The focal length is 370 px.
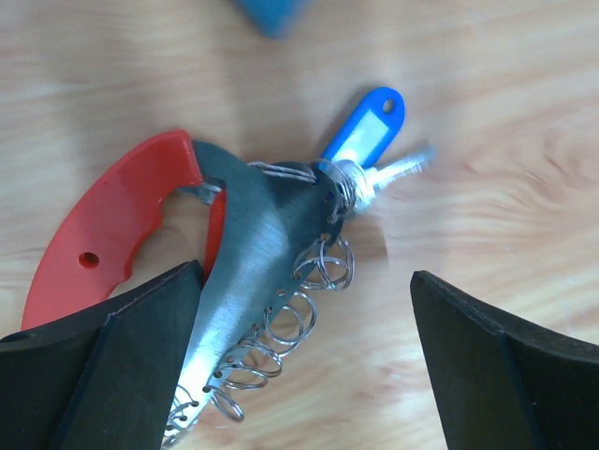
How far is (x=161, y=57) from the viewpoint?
12.5 cm

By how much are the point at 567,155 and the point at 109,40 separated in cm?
19.5

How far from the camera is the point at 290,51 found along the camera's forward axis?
5.20 inches

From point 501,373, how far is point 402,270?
93 mm

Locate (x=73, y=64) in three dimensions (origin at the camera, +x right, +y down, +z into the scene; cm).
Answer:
(-7.8, -5.5, 12.1)

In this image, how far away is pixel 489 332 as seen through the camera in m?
0.08

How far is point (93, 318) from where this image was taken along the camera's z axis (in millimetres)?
87

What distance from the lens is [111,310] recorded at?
92 millimetres

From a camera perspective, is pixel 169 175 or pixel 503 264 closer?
pixel 169 175

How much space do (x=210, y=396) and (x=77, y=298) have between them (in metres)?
0.07

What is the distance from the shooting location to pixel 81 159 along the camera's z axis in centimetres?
13.1

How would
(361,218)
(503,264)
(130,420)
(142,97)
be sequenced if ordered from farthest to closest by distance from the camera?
(503,264)
(361,218)
(142,97)
(130,420)

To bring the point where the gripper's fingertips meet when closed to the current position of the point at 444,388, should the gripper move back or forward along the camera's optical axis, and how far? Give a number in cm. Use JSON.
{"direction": "back", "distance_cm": 3.8}

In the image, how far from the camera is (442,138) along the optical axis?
0.504ft

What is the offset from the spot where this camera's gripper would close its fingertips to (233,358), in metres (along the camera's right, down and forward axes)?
(-0.030, 0.037, 0.006)

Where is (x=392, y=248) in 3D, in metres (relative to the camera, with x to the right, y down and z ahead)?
(0.040, 0.009, 0.167)

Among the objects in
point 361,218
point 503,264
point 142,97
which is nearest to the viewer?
point 142,97

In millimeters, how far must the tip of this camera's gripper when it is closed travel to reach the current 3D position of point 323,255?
11

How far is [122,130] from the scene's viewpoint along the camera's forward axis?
13.1 centimetres

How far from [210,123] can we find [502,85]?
12.0 centimetres

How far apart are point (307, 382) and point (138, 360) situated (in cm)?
10.6

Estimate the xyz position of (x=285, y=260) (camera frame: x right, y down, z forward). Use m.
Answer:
(-0.008, 0.013, 0.145)

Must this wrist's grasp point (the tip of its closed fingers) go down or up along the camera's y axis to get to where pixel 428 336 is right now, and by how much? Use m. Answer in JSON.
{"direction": "down", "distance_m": 0.019}

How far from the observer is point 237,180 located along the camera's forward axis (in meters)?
0.14

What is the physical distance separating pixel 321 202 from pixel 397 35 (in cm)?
6.9

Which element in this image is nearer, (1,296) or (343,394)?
(1,296)

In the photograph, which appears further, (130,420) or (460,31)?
(460,31)
